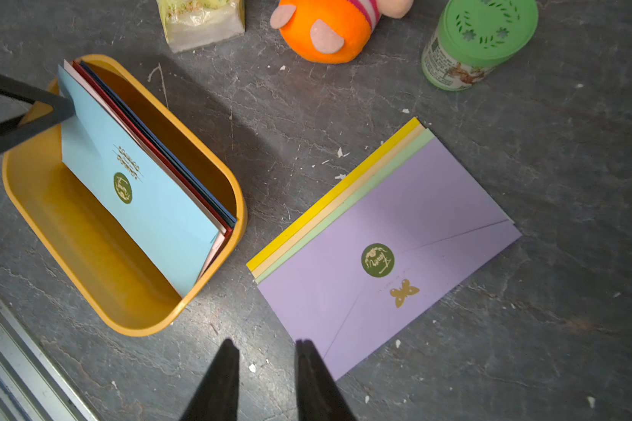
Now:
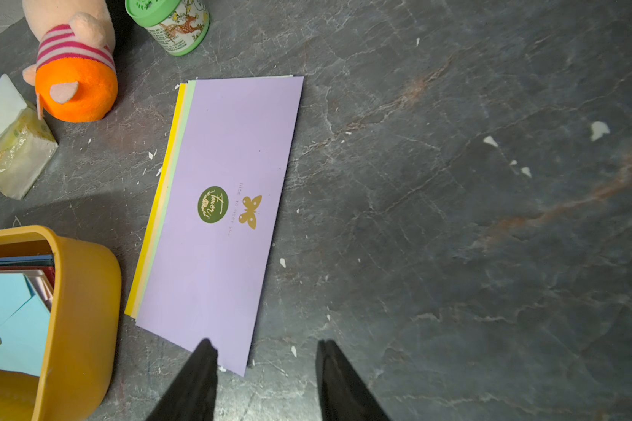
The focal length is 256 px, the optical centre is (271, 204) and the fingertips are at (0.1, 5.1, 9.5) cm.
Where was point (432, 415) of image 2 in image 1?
out of view
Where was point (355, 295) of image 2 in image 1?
[431, 404]
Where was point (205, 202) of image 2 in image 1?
[373, 253]
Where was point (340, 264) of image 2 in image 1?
[436, 380]
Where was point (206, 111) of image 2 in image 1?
[421, 174]
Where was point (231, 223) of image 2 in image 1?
[383, 288]
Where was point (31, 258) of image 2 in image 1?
[216, 202]
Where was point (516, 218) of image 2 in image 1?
out of view
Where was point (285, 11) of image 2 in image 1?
[552, 152]
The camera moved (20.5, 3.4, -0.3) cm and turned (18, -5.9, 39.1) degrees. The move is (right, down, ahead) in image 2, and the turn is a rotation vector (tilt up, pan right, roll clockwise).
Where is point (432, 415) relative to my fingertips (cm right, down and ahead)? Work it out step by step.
In image 1: out of view, so can't triangulate
Depth by eye ≈ 14.3 cm
Right of the camera ≈ 9.0 cm
Down from the camera ≈ 11.0 cm
Offset = (right, down, depth) - fingertips = (9.0, 11.0, 14.3) - (0.1, 5.1, 9.5) = (8.9, 5.9, 4.8) cm
Between the fingers? no
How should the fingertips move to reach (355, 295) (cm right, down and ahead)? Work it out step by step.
In image 1: (431, 404)
Lens distortion: small
Corrected for the turn = (431, 404) rotated by (-18, 5.9, -39.1) degrees = (689, 359)
Parallax in x = 689 - 355 = 334 px
Pixels from centre = 689 - 271 = 418 px
Depth = (focal length · move right - pixels from centre · move ahead) / parallax = (256 · 20.5 - 418 · (-0.3)) / 334 = (5248 - (-125.4)) / 334 = 5373.4 / 334 = 16.1 cm
Right of the camera ≈ 5.3 cm
Down from the camera ≈ 5.3 cm
Offset = (right, down, depth) - fingertips = (5.3, 5.3, 16.1) - (0.1, 5.1, 9.5) = (5.2, 0.2, 6.6) cm
Between the fingers? no
